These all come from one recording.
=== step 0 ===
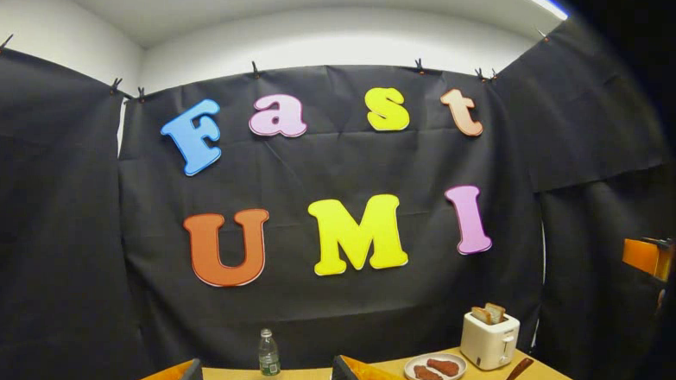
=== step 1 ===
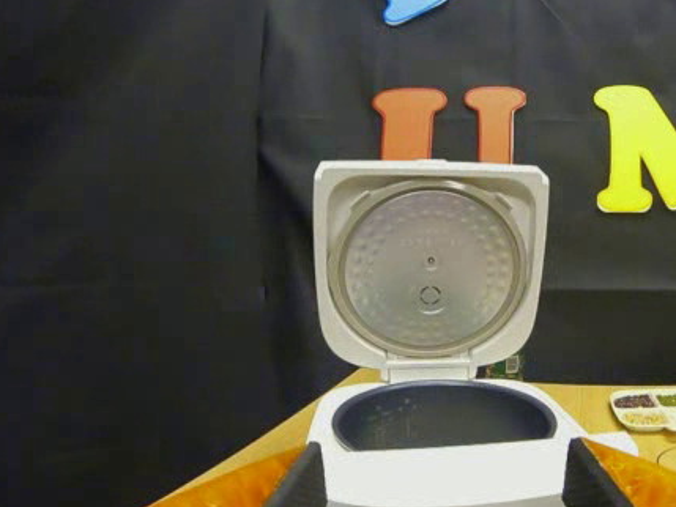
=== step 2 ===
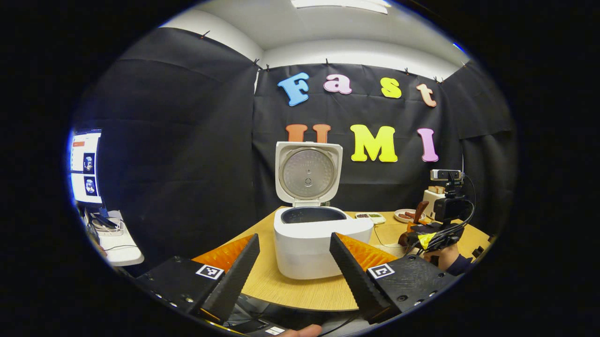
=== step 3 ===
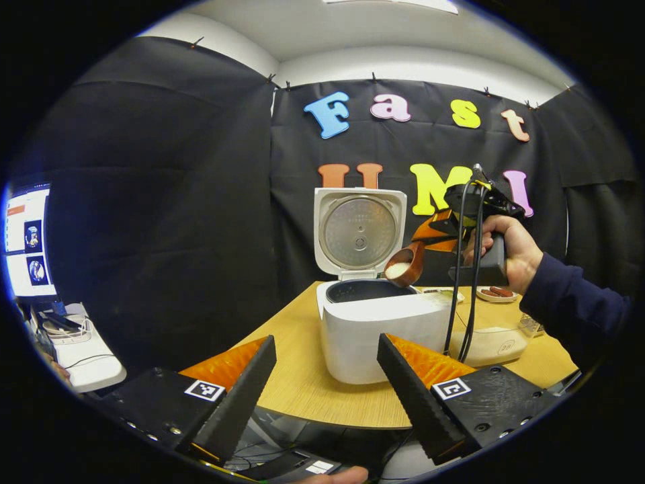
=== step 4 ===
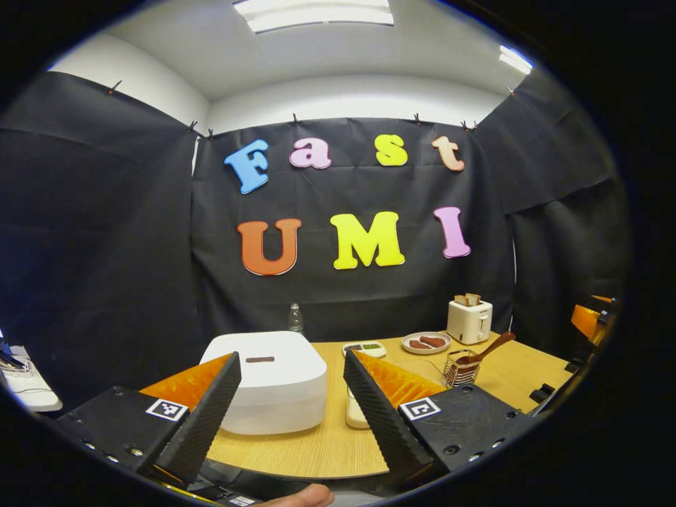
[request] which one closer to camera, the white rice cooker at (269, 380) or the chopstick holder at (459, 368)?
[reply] The white rice cooker
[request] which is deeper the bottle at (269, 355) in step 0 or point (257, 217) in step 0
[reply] Point (257, 217) in step 0
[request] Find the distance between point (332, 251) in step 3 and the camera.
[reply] 48.0 centimetres
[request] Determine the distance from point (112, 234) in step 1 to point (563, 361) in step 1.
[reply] 87.9 centimetres
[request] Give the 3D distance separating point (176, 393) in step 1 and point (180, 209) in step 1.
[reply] 38.9 centimetres
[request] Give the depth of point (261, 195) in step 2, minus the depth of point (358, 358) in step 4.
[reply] 89.0 centimetres
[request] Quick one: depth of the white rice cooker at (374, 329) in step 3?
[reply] 25.0 centimetres
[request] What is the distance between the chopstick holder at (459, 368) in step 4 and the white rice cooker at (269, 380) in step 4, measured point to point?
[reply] 41.7 centimetres
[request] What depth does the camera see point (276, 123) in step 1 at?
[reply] 102.8 centimetres
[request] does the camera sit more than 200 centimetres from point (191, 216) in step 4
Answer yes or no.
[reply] No
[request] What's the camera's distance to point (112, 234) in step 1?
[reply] 82.7 centimetres
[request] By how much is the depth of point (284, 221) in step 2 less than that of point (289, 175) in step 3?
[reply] 61.5 centimetres
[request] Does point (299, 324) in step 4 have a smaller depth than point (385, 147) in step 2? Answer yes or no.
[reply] Yes
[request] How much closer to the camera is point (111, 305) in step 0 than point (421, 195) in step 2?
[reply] 23.5 centimetres
